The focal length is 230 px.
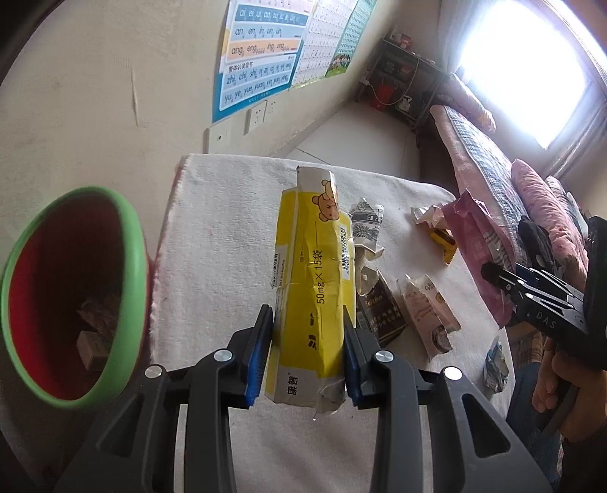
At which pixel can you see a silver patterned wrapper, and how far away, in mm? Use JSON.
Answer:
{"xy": [367, 228], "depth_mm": 250}

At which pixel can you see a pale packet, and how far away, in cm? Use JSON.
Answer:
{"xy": [428, 314], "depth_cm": 23.1}

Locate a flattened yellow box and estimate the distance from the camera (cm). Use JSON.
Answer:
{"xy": [315, 288], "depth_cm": 9.2}

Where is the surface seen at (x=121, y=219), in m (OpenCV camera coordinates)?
(-0.161, -0.032, 0.158)

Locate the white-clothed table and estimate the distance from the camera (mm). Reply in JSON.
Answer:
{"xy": [211, 235], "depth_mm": 241}

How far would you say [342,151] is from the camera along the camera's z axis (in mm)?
1242

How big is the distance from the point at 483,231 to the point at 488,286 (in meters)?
0.058

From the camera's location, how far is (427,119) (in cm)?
170.3

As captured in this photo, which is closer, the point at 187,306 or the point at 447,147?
the point at 187,306

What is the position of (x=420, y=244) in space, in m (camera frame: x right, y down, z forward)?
(0.183, -0.018, 0.332)

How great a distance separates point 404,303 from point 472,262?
0.326 feet

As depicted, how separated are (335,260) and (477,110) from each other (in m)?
2.262

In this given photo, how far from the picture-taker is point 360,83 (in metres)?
1.640

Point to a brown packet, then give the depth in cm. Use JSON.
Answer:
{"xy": [380, 310], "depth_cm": 23.3}

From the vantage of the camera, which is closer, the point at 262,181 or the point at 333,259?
the point at 333,259

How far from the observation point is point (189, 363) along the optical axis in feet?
0.556

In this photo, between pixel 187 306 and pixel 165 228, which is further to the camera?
pixel 165 228

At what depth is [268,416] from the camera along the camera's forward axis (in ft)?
0.549

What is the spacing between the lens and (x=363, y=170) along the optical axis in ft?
3.958

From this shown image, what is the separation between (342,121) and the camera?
1466 millimetres

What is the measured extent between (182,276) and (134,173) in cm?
26.1

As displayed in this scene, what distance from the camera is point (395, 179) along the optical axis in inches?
15.63
